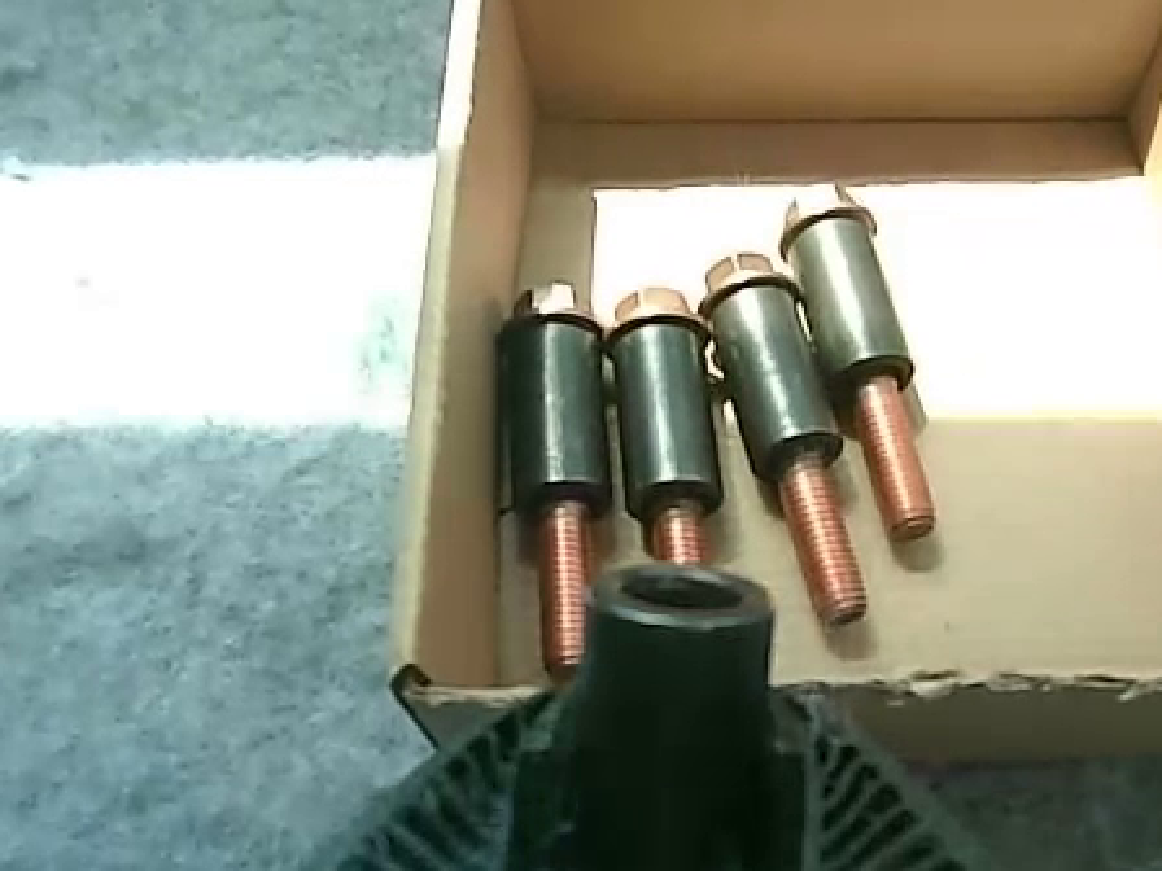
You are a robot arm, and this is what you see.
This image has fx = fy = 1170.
width (the short dark metal cylinder sleeve located at [748, 304]) (cm) = 1.7
